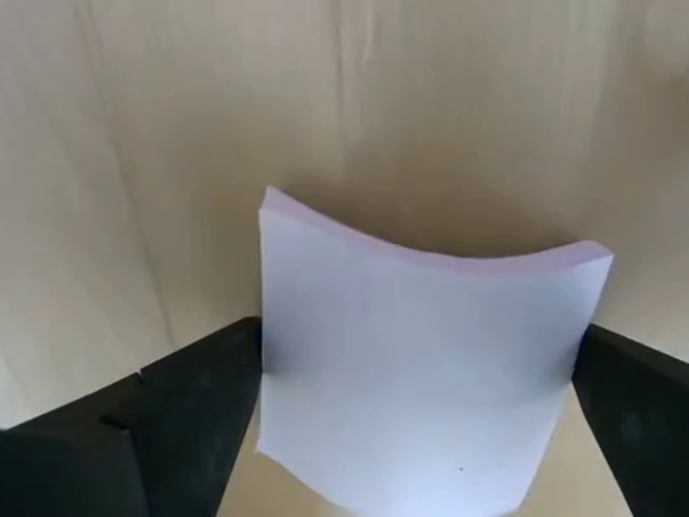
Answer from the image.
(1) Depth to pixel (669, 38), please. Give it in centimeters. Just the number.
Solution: 7.6
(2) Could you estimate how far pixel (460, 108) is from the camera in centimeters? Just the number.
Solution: 8.6
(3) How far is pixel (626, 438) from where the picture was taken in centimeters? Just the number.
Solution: 8.2
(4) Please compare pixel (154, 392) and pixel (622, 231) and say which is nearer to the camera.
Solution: pixel (154, 392)
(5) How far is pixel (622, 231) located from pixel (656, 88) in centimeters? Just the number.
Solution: 2.9
